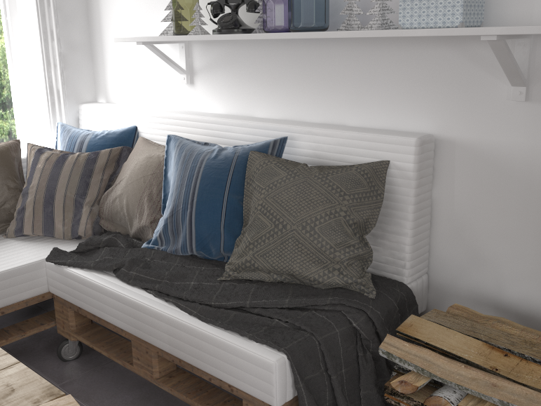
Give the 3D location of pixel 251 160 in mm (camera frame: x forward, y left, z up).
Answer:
(2197, 69, 149)

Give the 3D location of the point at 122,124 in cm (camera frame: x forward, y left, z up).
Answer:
(303, 72, 39)

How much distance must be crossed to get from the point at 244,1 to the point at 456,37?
81cm

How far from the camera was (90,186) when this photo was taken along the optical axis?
2.63 meters

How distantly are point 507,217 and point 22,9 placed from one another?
8.40ft

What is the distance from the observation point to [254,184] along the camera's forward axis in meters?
2.13

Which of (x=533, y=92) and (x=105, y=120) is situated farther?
(x=105, y=120)

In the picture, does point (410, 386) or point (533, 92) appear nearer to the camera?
point (410, 386)

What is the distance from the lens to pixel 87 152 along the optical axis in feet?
9.05

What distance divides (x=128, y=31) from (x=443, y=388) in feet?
7.44

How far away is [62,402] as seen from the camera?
1.35m

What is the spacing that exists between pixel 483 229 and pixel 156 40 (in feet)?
4.75

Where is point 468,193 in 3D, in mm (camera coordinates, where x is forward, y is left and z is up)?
(2031, -639, 32)

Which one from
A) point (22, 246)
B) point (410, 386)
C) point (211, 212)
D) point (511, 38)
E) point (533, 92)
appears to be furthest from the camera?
point (22, 246)

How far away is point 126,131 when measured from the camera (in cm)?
294

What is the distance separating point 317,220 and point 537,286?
707mm

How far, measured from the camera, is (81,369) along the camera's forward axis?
7.93ft

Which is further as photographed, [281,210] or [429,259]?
[429,259]

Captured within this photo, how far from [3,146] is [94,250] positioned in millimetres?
848

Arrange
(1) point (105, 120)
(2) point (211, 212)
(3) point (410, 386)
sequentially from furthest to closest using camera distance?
(1) point (105, 120)
(2) point (211, 212)
(3) point (410, 386)

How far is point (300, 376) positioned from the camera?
65.5 inches

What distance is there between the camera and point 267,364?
64.2 inches

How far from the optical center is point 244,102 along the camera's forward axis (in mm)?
2614
